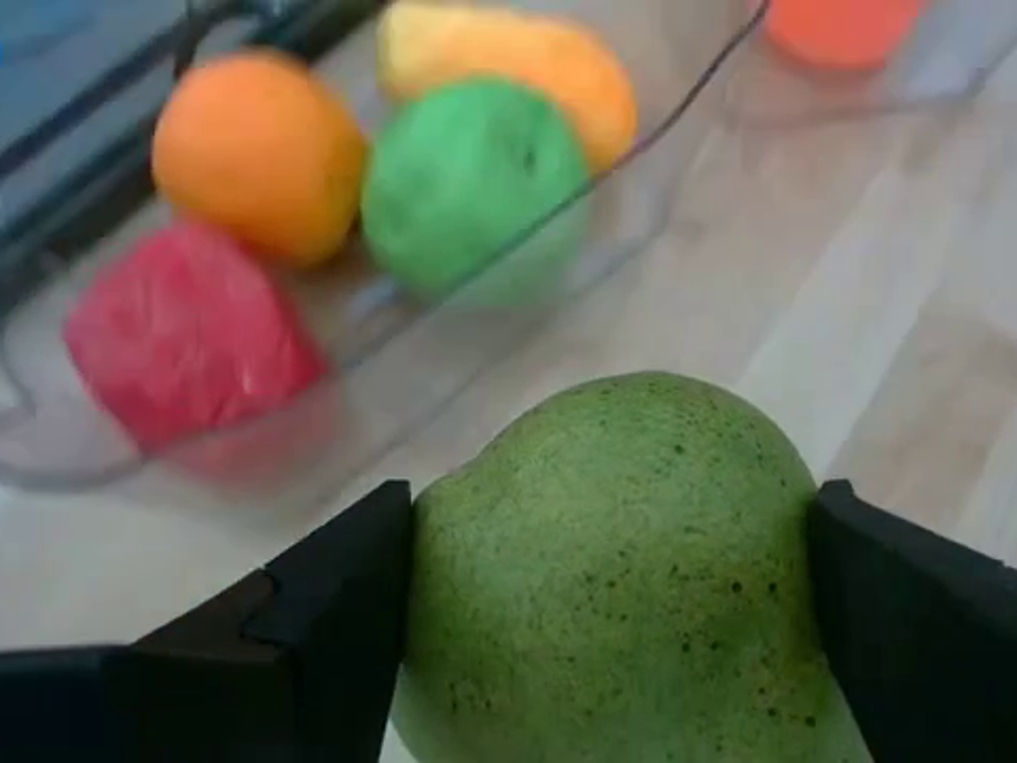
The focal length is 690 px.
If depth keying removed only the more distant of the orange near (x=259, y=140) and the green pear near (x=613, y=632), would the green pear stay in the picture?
yes
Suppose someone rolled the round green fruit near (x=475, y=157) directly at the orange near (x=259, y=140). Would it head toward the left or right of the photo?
left
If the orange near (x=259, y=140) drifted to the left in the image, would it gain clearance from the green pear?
yes
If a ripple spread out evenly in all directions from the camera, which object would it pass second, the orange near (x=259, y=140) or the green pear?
the orange
